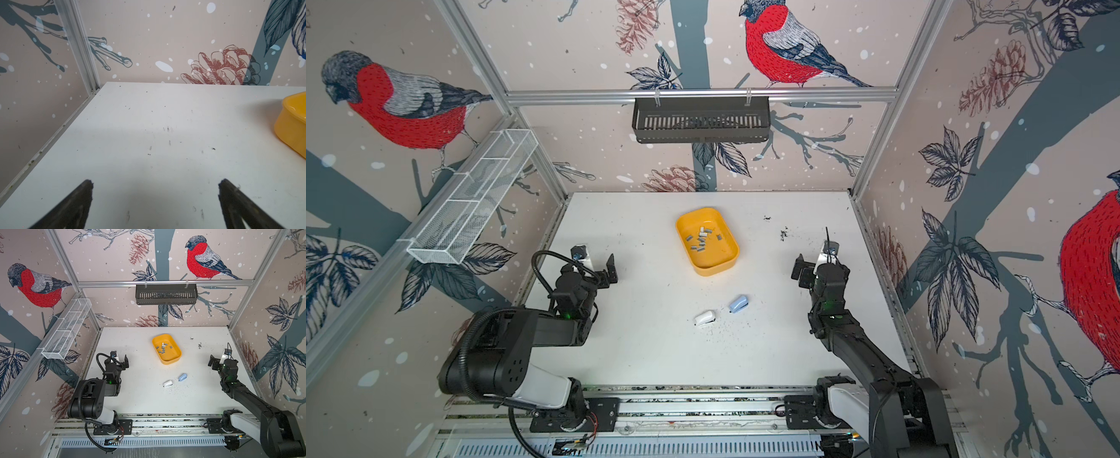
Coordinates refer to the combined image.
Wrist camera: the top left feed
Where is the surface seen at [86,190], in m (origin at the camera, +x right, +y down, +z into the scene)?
(-0.045, 0.048, 0.088)

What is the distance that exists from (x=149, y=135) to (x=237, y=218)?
8.28 inches

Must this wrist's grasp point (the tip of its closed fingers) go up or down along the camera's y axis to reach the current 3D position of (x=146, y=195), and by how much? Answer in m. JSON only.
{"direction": "down", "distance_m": 0.063}

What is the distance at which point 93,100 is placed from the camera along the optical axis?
0.391 m

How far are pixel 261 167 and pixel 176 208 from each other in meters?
0.159

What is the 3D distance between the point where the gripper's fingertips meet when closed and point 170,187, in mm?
121

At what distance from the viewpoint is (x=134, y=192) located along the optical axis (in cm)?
19.7

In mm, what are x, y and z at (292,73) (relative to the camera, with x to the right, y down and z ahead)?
(462, -127, 417)

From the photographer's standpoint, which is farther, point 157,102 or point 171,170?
point 157,102

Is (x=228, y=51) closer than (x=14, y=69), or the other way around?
(x=14, y=69)

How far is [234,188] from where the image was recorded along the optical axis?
0.264 ft

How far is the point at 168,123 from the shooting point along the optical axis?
302mm

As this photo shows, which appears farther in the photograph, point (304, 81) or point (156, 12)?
point (304, 81)

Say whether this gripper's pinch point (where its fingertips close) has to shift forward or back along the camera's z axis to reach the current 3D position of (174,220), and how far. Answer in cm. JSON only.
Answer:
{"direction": "forward", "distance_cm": 7.4}

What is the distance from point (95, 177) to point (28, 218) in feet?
0.290

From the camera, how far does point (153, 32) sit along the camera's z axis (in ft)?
1.295

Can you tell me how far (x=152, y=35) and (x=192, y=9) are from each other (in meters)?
0.129

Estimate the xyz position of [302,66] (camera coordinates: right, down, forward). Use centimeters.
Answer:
(47.9, -14.5, 40.2)

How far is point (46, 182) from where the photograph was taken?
0.214 meters

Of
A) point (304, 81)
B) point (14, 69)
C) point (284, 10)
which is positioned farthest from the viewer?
point (304, 81)

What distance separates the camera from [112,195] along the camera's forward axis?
7.67 inches

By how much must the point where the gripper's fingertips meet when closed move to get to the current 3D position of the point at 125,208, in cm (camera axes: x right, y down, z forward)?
(-3.8, 7.3, 8.7)

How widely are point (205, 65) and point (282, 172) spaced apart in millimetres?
335

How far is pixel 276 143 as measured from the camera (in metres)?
0.249

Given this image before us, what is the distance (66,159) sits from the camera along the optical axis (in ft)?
0.796

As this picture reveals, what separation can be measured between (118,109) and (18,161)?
22.5cm

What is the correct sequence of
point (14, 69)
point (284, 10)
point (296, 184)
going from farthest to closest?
point (284, 10) → point (14, 69) → point (296, 184)
